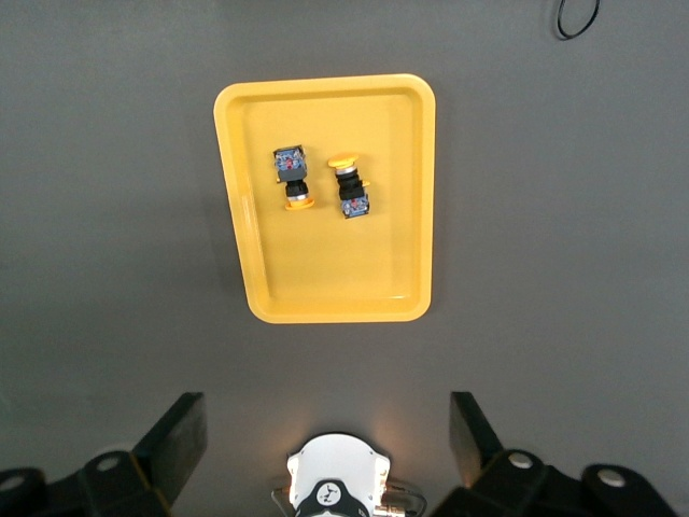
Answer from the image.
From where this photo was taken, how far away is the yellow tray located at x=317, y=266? ~61.4 centimetres.
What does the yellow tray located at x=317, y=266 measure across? ~26.6 centimetres.
